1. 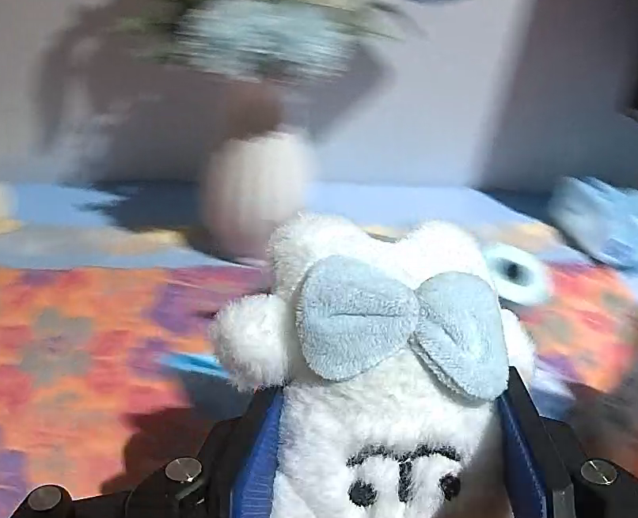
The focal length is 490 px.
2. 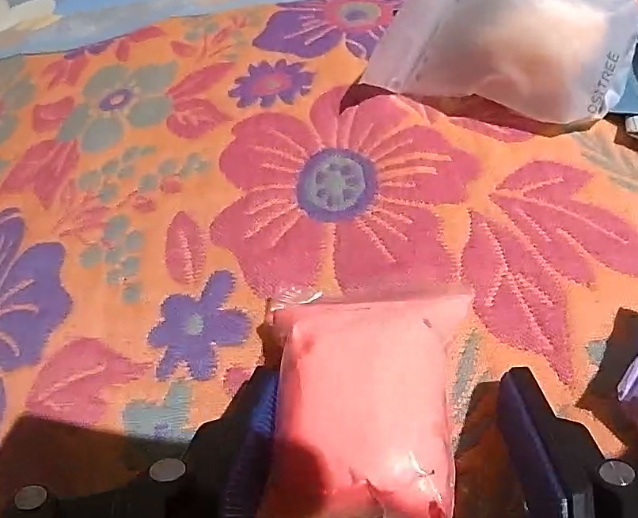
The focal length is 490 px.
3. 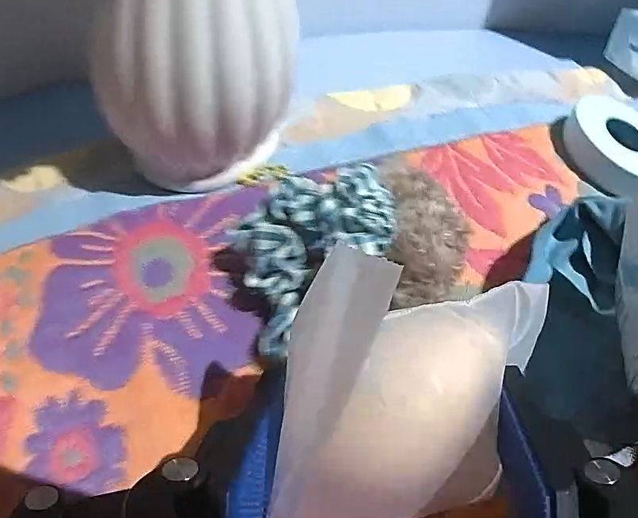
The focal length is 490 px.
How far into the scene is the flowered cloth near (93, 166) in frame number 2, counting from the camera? Roughly 19.5 centimeters from the viewpoint.
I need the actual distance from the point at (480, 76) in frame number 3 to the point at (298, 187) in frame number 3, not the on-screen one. That's roughly 19.5 centimeters.
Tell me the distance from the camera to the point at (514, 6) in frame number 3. Its depth is about 34.5 centimeters.
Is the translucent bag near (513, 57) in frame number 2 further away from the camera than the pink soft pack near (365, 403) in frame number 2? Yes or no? Yes
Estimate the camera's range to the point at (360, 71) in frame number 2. Roughly 21.3 centimeters from the viewpoint.
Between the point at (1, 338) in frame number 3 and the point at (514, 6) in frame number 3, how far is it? I'd say 41.8 centimeters.
